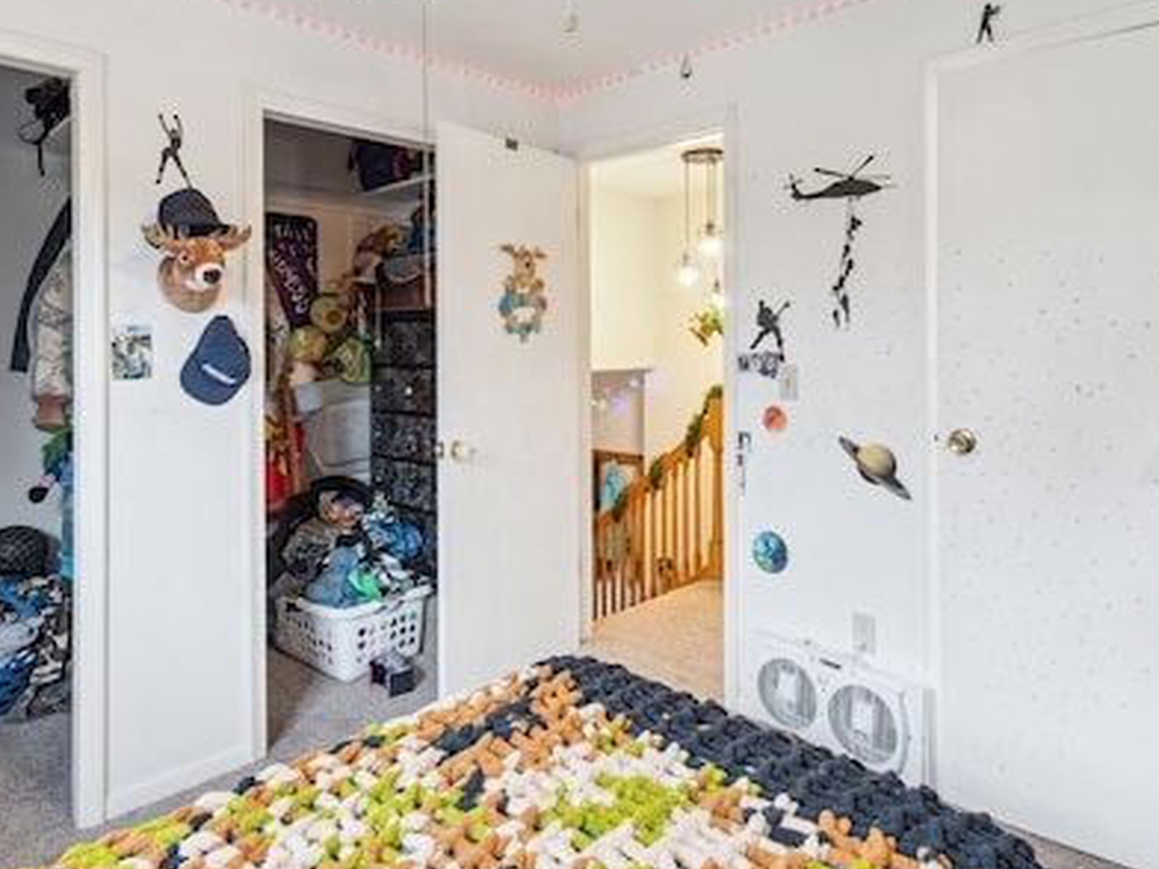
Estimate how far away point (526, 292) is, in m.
3.03
